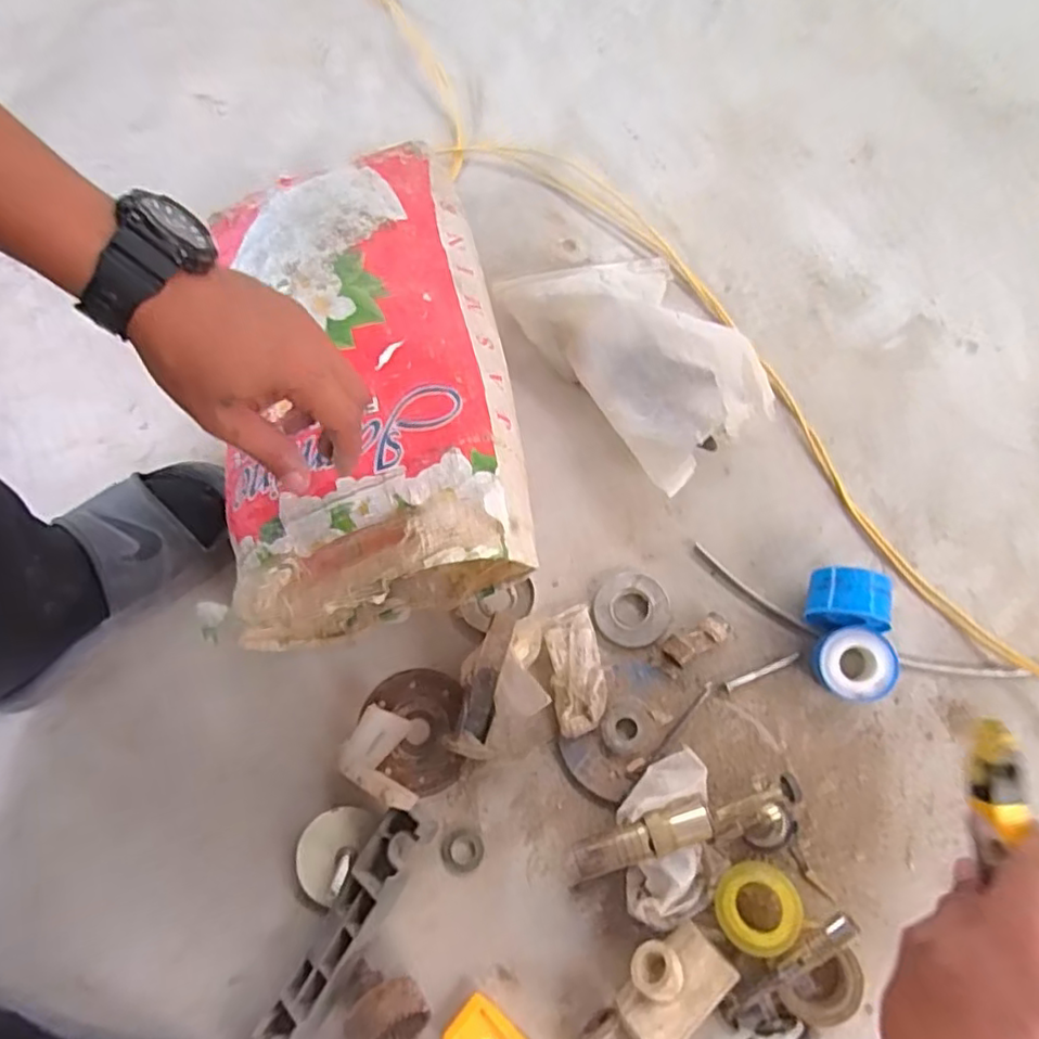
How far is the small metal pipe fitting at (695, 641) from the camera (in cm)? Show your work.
Edges: (663, 659), (725, 620)
Actual span ≈ 5.4 cm
Span in pixels = √((725 - 663)² + (659 - 620)²) = 73 px
Focal length ≈ 680 px
Distance = focal length · actual span / span in pixels = 680 · 5.4 / 73 = 50.3 cm
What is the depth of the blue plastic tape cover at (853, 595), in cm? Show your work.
Edges: (804, 601), (892, 600)
Actual span ≈ 6.4 cm
Span in pixels = √((892 - 804)² + (601 - 600)²) = 88 px
Distance = focal length · actual span / span in pixels = 680 · 6.4 / 88 = 49.5 cm
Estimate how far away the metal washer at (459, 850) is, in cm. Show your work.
Edges: (462, 827), (462, 874)
Actual span ≈ 3.3 cm
Span in pixels = 874 - 827 = 47 px
Distance = focal length · actual span / span in pixels = 680 · 3.3 / 47 = 47.7 cm
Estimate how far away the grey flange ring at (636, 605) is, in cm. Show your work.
Edges: (591, 609), (670, 609)
Actual span ≈ 6.1 cm
Span in pixels = 670 - 591 = 79 px
Distance = focal length · actual span / span in pixels = 680 · 6.1 / 79 = 52.5 cm
